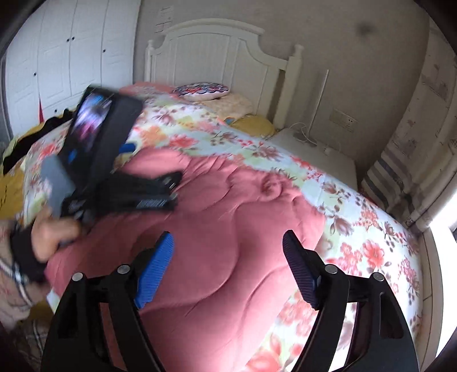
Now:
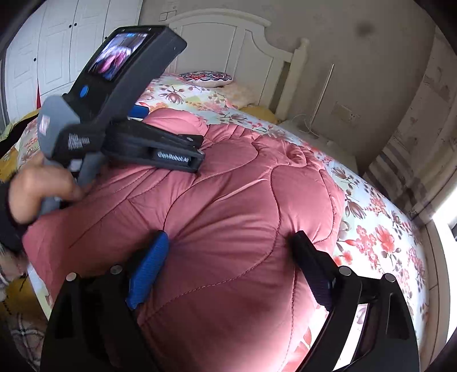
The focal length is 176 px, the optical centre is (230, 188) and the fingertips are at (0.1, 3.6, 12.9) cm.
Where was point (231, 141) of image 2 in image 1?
[207, 177]
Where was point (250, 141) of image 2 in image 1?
[226, 175]
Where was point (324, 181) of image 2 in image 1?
[295, 210]
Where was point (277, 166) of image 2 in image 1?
[243, 203]
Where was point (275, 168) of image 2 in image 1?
[240, 206]
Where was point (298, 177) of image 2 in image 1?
[263, 213]
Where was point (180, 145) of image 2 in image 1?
[156, 192]
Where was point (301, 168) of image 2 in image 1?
[269, 202]
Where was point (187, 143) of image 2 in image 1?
[163, 186]
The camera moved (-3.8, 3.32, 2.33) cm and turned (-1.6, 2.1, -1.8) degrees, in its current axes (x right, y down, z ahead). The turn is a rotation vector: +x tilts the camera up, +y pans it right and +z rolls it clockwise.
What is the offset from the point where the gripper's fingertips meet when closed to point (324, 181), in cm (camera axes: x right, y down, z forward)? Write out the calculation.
Match in image 1: (295, 210)
Lens distortion: too large to triangulate
Depth by eye ≈ 16.8 cm
Right of the camera ≈ 9.9 cm
Down from the camera ≈ -0.7 cm
Offset = (right, down, depth) - fingertips = (9.9, -0.7, 16.8) - (0.1, 3.6, 12.9) = (9.8, -4.3, 3.9) cm
Between the fingers? no
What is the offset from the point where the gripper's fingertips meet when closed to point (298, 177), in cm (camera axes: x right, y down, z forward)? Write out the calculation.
Match in image 1: (263, 213)
Lens distortion: too large to triangulate
Depth by eye ≈ 15.1 cm
Right of the camera ≈ 6.2 cm
Down from the camera ≈ -1.0 cm
Offset = (right, down, depth) - fingertips = (6.2, -1.0, 15.1) - (0.1, 3.6, 12.9) = (6.1, -4.6, 2.2) cm
Between the fingers? no
